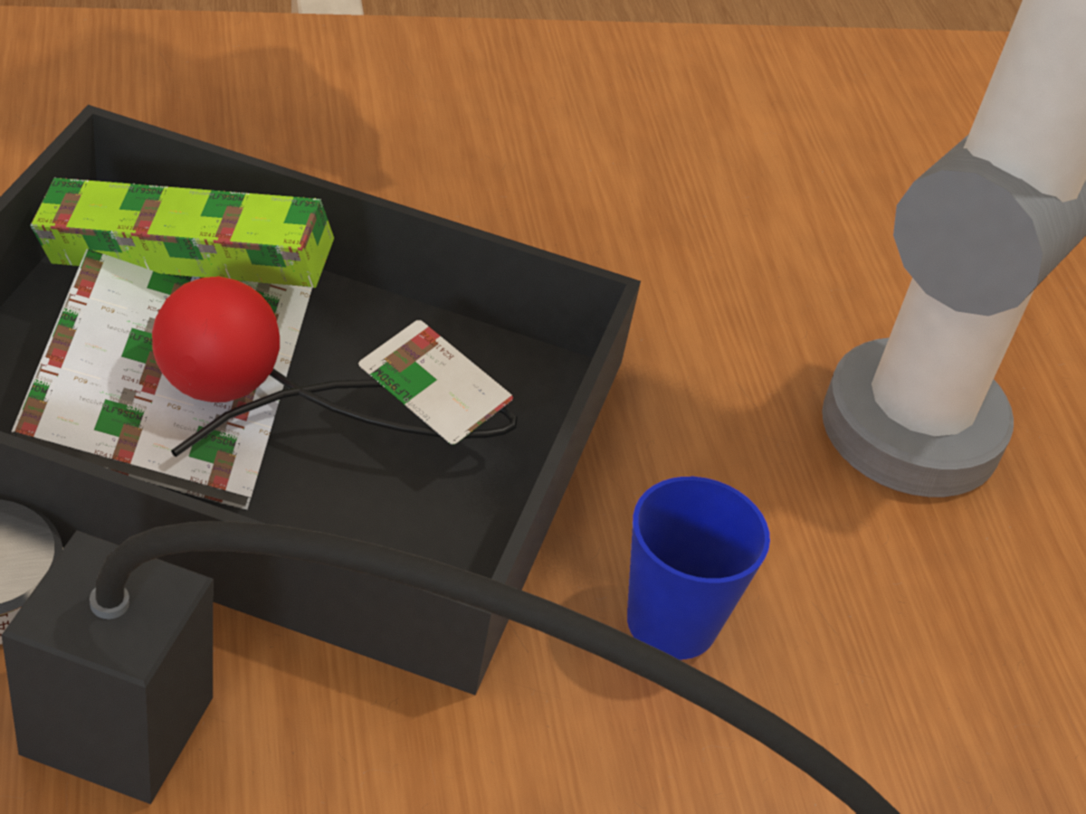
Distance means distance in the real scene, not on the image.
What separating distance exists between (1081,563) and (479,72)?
2.035ft

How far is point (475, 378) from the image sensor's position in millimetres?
1065

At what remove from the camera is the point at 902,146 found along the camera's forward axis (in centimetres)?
139.8

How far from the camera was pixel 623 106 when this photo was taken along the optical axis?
4.538 feet

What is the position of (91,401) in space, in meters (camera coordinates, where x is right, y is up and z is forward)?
(-0.271, 0.004, 1.020)

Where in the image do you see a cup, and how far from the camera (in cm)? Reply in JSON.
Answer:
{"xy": [696, 545], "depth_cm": 100.8}

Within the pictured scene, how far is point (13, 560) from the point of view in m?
0.936

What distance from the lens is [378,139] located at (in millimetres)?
1306

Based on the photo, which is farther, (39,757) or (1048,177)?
(1048,177)

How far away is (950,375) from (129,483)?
0.507 m

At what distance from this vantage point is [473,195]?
1.274 meters

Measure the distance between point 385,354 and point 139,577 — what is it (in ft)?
0.887

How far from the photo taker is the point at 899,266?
4.218 feet

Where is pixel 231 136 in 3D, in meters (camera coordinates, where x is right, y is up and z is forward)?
(-0.236, 0.205, 1.284)

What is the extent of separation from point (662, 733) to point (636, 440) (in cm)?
22.8

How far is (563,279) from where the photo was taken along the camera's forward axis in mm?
1125

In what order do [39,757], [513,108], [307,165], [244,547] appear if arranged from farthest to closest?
[513,108]
[307,165]
[39,757]
[244,547]

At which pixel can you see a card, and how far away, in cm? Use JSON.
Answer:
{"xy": [435, 382], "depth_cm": 106.0}

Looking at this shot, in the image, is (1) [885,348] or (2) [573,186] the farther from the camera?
(2) [573,186]
